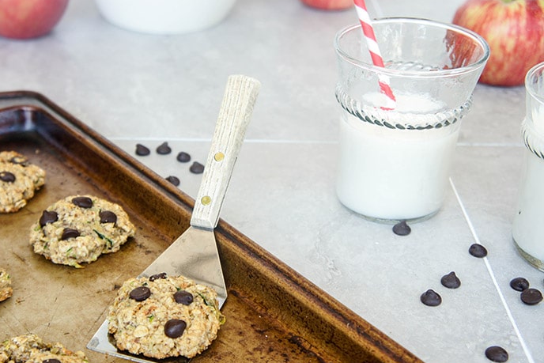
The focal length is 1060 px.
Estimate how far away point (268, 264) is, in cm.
55.9
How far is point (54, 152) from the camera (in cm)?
70.1
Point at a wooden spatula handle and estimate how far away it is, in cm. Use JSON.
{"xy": [224, 148], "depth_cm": 58.1}
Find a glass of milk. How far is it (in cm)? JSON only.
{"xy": [405, 124], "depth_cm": 60.0}
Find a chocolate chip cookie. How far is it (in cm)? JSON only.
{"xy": [165, 316], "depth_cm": 55.0}
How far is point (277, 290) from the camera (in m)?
0.553
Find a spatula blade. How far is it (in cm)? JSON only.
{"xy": [193, 260], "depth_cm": 58.3}
